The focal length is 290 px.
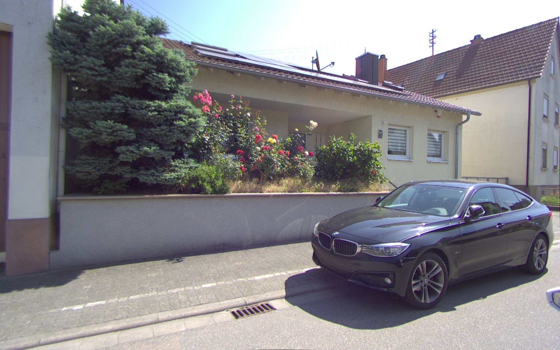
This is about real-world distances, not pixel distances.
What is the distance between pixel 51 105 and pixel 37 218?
174 centimetres

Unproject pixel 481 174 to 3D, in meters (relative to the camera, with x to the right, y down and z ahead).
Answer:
(11.68, -0.14, 16.81)

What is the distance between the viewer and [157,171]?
530 cm

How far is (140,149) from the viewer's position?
4548 mm

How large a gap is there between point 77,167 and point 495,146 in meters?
19.4

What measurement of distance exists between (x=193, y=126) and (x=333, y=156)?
4176 mm

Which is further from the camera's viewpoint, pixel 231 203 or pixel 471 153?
pixel 471 153

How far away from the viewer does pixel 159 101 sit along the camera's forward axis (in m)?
4.93

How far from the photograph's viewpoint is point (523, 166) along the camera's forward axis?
50.1ft

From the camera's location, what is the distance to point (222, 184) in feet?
18.9

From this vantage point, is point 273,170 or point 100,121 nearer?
point 100,121

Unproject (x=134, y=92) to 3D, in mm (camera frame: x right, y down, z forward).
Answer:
(-2968, -1625, 5777)

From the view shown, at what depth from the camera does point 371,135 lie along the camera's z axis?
1070cm

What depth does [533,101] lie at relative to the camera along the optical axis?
15.3m

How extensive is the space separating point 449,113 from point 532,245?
9.22 metres

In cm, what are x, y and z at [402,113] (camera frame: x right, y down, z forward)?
(481, -243, 1143)

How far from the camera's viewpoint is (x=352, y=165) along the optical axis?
8.09m

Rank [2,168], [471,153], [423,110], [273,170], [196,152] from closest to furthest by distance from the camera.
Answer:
[2,168]
[196,152]
[273,170]
[423,110]
[471,153]

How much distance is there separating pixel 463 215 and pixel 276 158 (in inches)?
159

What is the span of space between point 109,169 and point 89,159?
0.32 meters

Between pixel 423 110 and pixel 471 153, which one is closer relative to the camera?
pixel 423 110

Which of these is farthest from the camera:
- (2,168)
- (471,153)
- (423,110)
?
(471,153)

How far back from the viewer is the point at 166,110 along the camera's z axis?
4837 mm
